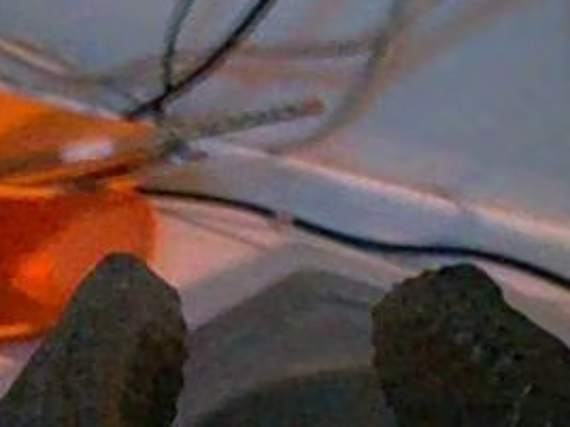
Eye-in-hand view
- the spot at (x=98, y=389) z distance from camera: 0.072 meters
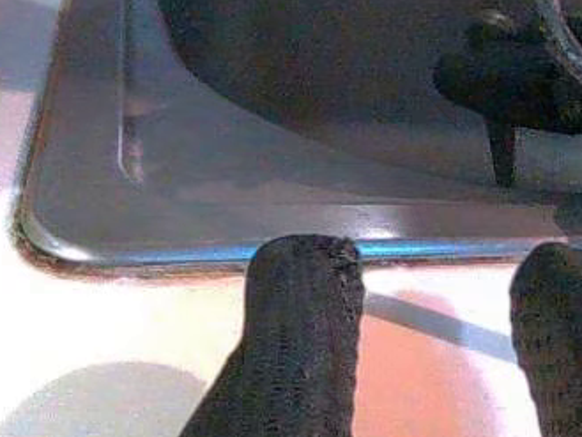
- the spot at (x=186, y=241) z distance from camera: 0.150 meters
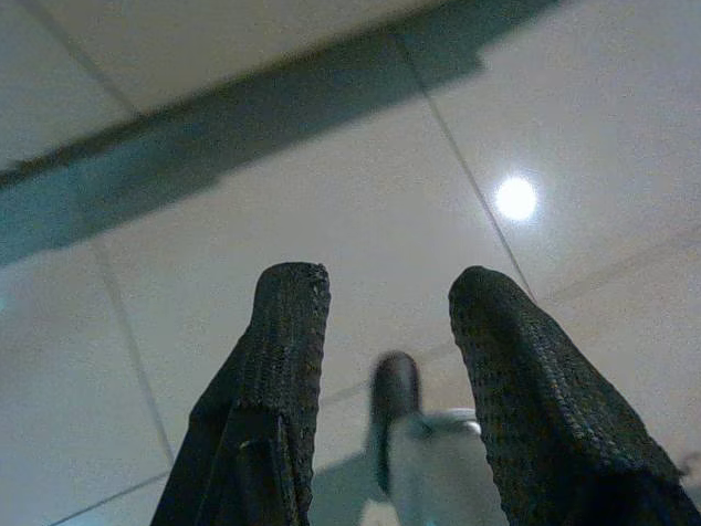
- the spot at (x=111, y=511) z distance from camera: 0.616 meters
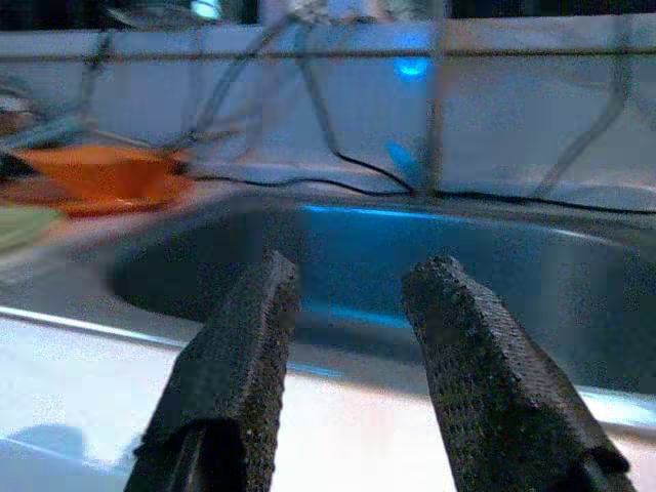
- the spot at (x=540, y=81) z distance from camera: 0.487 meters
